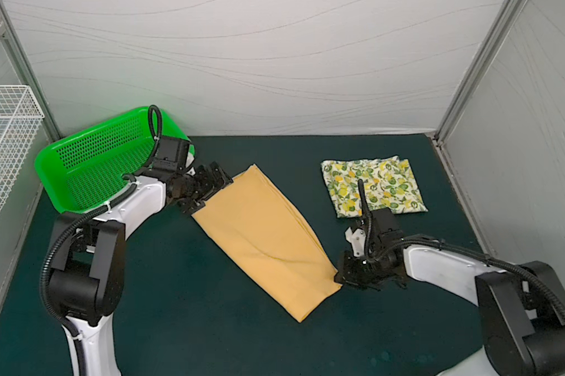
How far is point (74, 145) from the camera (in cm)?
111.9
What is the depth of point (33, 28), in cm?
99.5
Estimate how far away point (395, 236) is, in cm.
76.8
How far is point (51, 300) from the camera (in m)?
0.532
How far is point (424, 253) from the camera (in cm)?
64.1
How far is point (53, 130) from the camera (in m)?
1.217
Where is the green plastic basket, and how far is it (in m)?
(84, 171), 1.143 m
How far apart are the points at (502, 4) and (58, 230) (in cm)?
108.1
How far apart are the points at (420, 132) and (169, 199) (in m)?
0.895
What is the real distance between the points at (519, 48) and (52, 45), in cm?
113.2
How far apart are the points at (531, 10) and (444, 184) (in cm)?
46.5
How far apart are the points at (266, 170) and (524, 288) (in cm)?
70.6
